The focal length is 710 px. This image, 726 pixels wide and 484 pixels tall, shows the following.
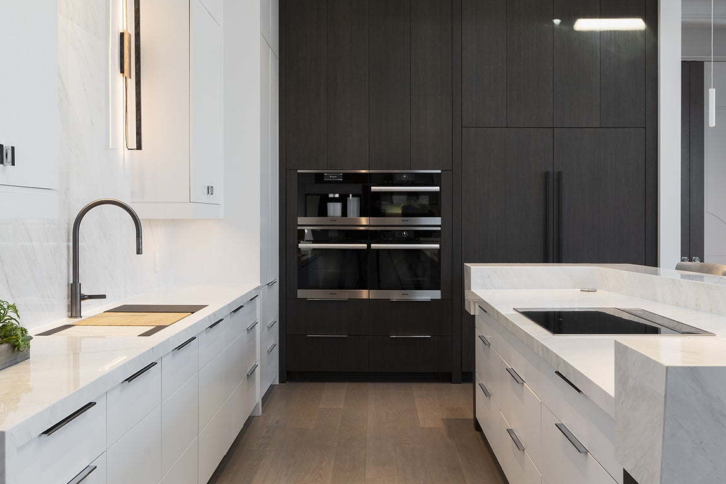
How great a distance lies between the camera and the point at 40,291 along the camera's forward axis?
102 inches

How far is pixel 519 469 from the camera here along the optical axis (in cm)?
260

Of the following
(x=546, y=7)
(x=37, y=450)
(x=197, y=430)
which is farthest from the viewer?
(x=546, y=7)

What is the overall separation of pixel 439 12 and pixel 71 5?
114 inches

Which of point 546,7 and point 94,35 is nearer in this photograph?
point 94,35

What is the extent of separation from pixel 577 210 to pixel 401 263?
131 centimetres

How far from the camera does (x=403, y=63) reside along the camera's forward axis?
16.5ft

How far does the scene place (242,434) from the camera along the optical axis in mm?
3838

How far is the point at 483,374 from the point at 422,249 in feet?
5.20

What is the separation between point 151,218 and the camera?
3.64 metres

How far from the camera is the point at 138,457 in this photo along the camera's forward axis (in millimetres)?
2011

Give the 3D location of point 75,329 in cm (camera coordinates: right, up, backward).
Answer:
(-101, -30, -251)

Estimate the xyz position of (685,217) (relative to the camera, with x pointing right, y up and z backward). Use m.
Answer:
(2.85, 0.22, -6.27)

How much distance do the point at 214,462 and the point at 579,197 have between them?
127 inches

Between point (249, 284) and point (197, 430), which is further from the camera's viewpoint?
point (249, 284)

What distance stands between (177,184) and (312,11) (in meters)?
2.11

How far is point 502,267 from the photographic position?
384 cm

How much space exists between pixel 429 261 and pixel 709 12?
341cm

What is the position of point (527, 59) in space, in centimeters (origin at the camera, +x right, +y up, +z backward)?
(117, 130, -502)

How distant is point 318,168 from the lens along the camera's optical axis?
5047 millimetres

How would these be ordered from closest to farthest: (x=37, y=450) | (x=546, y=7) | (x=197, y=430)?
(x=37, y=450) → (x=197, y=430) → (x=546, y=7)

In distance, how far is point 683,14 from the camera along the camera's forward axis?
6.05 metres

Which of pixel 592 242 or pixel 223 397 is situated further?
pixel 592 242
